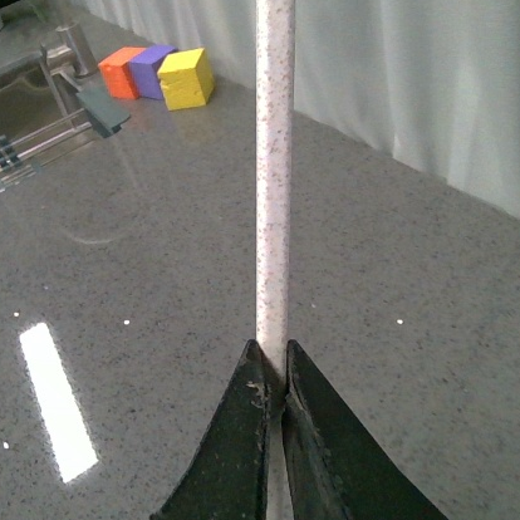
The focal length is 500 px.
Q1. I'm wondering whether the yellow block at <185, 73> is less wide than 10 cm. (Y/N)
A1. Y.

